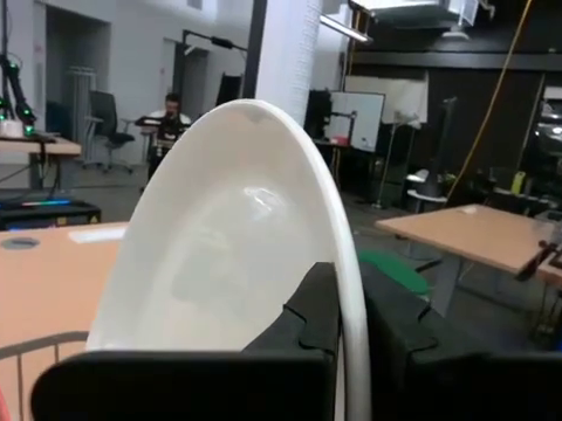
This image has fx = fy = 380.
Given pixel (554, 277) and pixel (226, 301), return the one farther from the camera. pixel (554, 277)
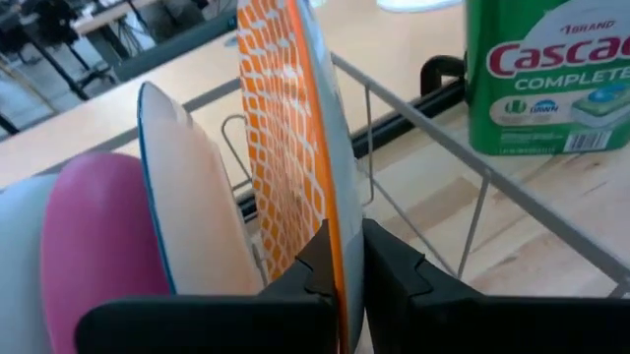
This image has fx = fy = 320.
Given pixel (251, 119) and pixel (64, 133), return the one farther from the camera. pixel (64, 133)
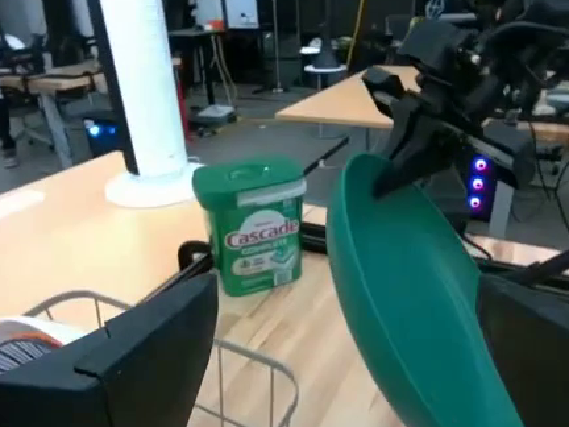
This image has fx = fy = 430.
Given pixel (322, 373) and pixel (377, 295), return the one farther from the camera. pixel (322, 373)
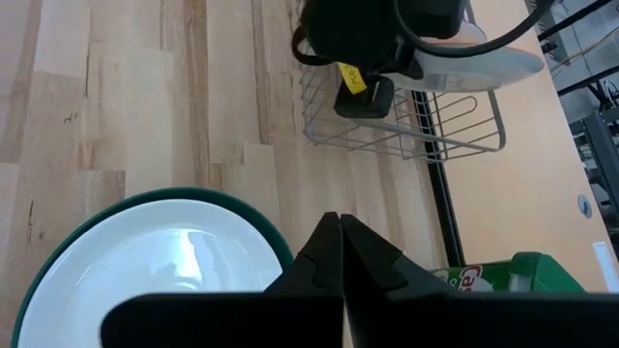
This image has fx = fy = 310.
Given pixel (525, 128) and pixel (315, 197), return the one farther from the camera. pixel (525, 128)
